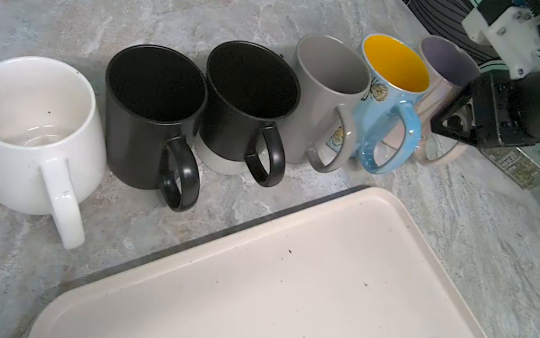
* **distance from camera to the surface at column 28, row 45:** 36cm
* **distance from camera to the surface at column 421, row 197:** 47cm
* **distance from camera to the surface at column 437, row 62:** 47cm
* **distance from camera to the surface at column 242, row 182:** 38cm
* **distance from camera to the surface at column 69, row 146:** 24cm
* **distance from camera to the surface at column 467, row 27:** 39cm
